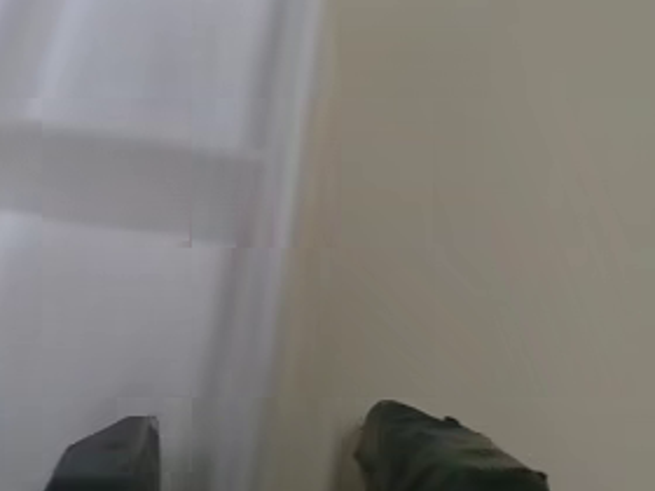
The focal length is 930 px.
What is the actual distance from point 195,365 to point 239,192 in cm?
2.7

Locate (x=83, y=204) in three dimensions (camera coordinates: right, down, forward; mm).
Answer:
(-34, -6, 125)

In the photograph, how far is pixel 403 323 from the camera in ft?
0.364

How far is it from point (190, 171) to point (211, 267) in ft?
0.050

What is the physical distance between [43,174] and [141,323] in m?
0.028

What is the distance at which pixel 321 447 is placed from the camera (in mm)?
103

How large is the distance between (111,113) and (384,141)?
4.0 cm

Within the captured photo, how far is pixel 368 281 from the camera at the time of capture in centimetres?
11.3

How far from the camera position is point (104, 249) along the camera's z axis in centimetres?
12.2

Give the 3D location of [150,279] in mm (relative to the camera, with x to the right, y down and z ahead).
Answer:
(-23, 4, 120)

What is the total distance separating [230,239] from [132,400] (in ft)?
0.089

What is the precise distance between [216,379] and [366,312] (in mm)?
20

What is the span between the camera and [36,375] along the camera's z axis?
4.35 inches

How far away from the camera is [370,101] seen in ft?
0.423

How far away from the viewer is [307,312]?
11.0 cm

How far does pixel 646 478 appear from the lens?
0.107 meters

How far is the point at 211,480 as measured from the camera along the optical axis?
0.106 meters

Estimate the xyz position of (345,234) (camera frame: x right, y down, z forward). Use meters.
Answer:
(0.002, -0.001, 0.115)
